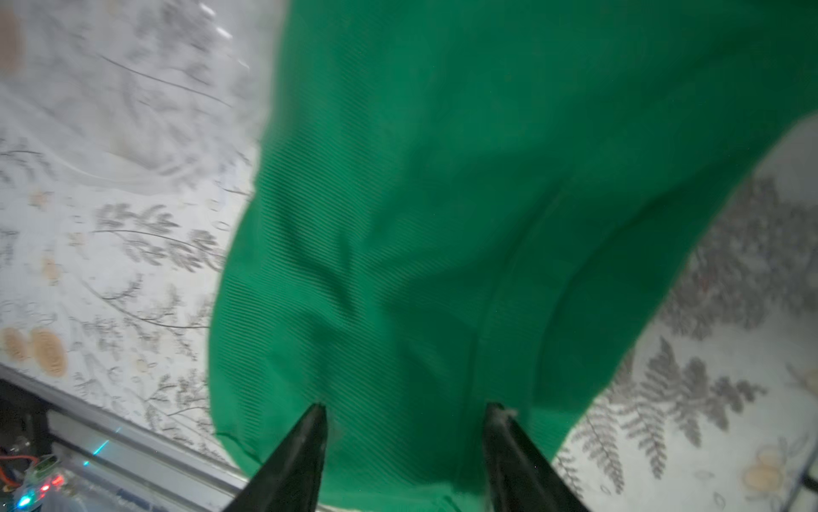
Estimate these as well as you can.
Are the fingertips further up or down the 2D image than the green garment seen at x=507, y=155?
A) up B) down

B

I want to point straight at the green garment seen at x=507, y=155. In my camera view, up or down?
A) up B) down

A

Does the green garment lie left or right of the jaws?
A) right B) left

A

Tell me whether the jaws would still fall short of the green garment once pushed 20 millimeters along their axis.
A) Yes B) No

A

